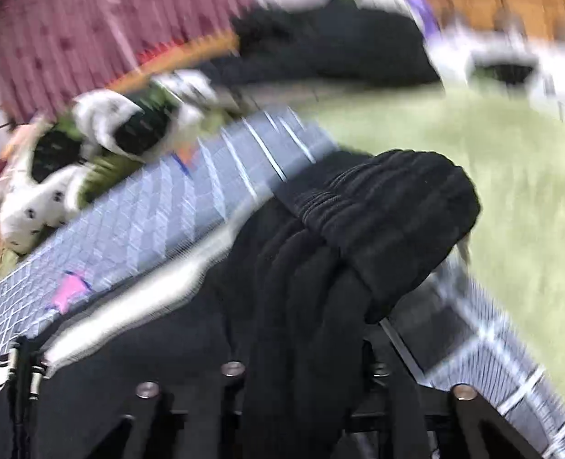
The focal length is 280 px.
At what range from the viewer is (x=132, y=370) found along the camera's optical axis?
0.155 m

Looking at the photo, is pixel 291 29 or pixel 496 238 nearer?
pixel 496 238

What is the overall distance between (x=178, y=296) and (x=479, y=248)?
0.219m

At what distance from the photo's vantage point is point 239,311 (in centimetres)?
15.7

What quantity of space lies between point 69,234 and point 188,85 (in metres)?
0.421

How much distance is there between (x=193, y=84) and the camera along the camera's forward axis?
57.8cm

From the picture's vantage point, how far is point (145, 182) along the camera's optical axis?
0.463 meters

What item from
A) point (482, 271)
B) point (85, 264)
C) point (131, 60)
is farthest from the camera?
point (131, 60)

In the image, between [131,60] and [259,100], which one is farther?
[131,60]

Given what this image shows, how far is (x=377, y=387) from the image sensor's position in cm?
7.6

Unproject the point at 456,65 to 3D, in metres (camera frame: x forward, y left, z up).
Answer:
(0.546, -0.444, 0.444)

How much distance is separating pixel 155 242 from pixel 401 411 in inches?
12.58

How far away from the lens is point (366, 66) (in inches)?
19.14

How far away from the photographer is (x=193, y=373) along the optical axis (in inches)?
5.52

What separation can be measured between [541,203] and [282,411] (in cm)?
25.3

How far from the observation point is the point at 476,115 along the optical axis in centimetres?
34.0

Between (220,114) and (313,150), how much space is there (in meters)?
0.379

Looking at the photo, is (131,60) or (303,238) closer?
(303,238)

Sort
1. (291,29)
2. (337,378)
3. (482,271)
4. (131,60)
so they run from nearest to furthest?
(337,378) → (482,271) → (291,29) → (131,60)

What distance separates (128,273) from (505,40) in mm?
1138

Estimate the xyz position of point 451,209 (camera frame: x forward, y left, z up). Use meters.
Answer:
(0.102, -0.070, 0.009)

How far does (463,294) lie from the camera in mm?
136

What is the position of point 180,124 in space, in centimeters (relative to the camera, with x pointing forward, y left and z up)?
(59.4, 23.9, 24.3)
